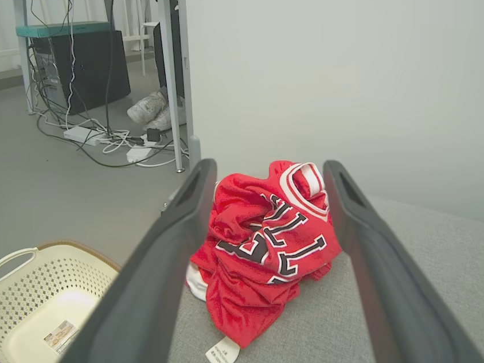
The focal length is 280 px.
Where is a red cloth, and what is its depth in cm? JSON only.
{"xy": [270, 245], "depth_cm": 29.1}
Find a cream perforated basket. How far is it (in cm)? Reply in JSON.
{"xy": [14, 309], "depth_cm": 60.5}
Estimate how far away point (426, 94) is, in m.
0.674
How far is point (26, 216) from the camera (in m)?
1.023
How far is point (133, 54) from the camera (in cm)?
304.1
